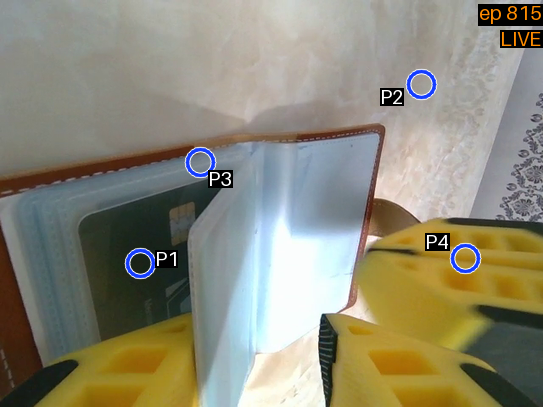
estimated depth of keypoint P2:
229 mm
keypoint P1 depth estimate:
88 mm
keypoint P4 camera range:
107 mm
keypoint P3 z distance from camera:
95 mm
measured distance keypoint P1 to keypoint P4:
100 mm
